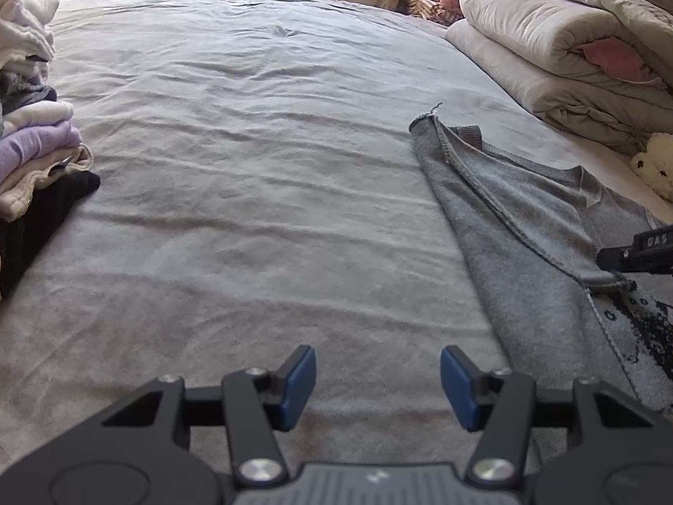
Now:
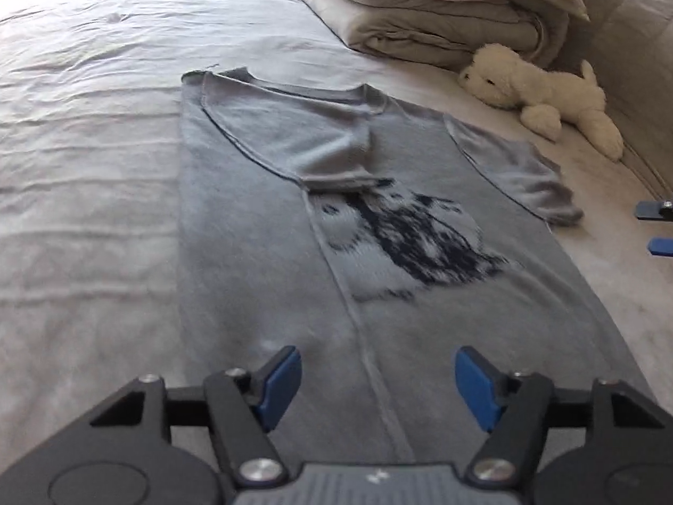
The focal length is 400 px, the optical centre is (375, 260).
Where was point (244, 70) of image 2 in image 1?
[476, 129]
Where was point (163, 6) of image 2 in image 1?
[328, 29]
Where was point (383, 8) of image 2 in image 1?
[566, 79]
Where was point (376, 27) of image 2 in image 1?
[560, 98]
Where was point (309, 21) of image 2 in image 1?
[481, 76]
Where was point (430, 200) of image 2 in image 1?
[666, 308]
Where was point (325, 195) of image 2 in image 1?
[601, 298]
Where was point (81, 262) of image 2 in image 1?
[393, 364]
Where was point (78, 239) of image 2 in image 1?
[375, 328]
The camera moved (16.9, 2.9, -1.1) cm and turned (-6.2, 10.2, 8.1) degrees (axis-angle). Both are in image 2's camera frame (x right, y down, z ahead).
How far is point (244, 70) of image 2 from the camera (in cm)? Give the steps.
Match in image 1: (476, 129)
Lens distortion: too large to triangulate
Depth ≈ 41.6 cm
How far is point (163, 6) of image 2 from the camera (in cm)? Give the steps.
Match in image 1: (328, 29)
Lens distortion: too large to triangulate
Depth ≈ 63.8 cm
